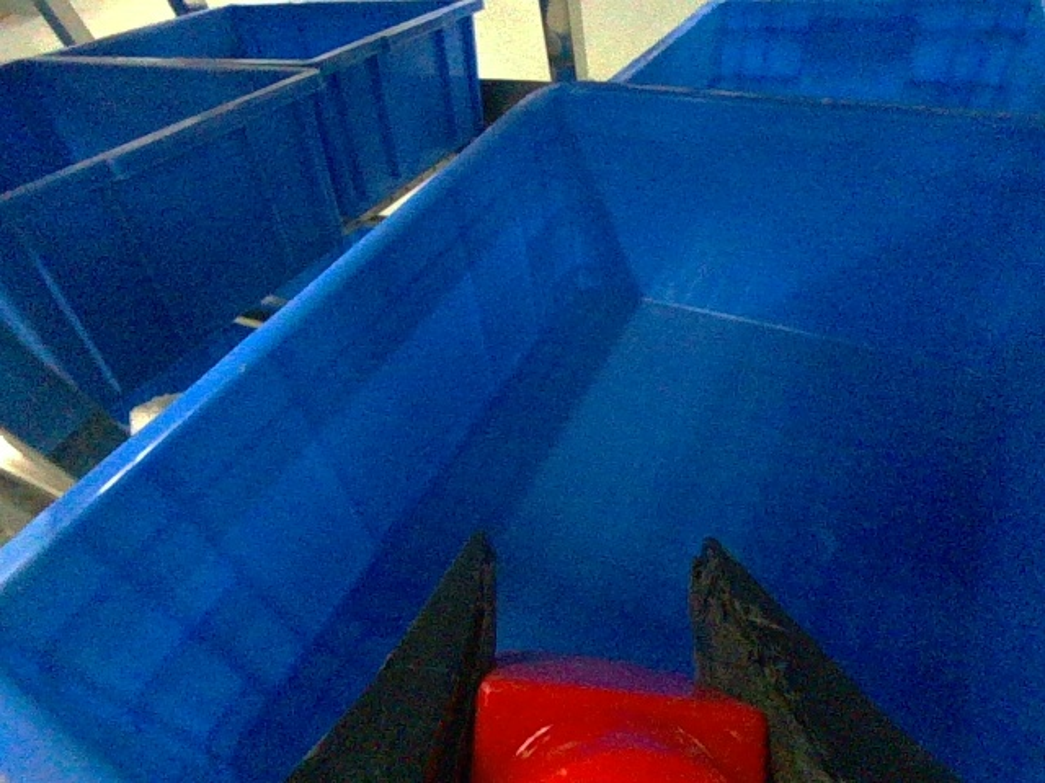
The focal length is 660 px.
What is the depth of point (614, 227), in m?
0.486
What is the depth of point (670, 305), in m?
0.508
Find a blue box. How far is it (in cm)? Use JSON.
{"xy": [165, 188], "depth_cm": 50.8}
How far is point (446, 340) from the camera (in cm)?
38.5
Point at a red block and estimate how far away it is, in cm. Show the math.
Pixel: (557, 718)
Edges: (477, 720), (764, 720)
Size in the image = 764 - 477 = 287 px
Actual size ≈ 3.3 cm
Distance from the camera = focal length × actual size / size in the image = 660 × 3.3 / 287 = 7.6 cm
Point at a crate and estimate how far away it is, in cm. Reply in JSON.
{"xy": [400, 106], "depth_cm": 78.2}
